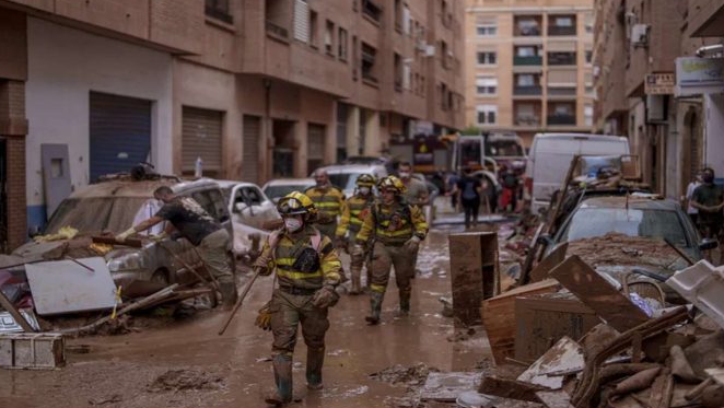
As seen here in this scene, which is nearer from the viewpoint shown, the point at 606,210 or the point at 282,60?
the point at 606,210

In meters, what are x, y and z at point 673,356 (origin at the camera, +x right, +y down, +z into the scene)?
(2.00, 0.98, 5.97)

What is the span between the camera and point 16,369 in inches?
317

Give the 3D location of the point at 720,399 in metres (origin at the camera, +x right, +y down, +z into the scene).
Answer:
(2.00, 1.09, 5.21)

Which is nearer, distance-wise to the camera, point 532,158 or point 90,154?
point 90,154

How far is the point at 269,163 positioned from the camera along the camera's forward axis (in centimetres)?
2726

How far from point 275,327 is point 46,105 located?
10.0 metres

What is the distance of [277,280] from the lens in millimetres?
7676

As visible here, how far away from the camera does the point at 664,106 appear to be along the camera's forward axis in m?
27.5

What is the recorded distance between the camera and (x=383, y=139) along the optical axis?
43.5m

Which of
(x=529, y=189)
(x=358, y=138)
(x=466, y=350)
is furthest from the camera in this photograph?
(x=358, y=138)

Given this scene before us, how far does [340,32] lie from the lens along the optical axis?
3327 centimetres

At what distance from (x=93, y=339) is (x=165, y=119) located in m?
11.5

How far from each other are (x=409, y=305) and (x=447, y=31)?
48.7 metres

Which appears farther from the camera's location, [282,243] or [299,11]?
[299,11]

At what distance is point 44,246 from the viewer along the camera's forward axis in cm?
1047

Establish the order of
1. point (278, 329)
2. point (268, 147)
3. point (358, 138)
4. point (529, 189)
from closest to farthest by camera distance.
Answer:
point (278, 329) < point (529, 189) < point (268, 147) < point (358, 138)

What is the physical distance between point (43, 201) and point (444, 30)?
4460cm

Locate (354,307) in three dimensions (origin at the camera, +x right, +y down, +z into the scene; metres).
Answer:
(-0.10, 1.39, 12.25)

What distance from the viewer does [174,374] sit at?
308 inches

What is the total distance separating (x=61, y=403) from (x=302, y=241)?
7.43ft

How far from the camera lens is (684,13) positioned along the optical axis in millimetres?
22464

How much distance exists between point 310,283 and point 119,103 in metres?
12.6
